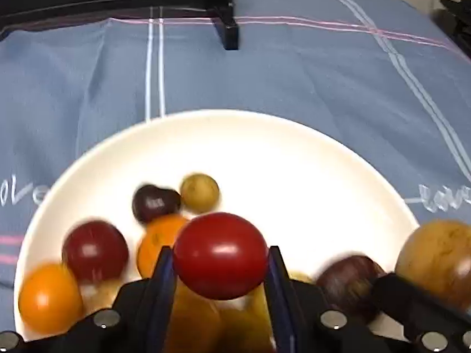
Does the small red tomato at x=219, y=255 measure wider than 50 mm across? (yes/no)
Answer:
no
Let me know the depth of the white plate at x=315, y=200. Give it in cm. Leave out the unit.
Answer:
24.3
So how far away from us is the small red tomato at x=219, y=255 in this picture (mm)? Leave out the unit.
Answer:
103
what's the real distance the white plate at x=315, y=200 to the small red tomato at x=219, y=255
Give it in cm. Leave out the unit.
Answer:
15.7
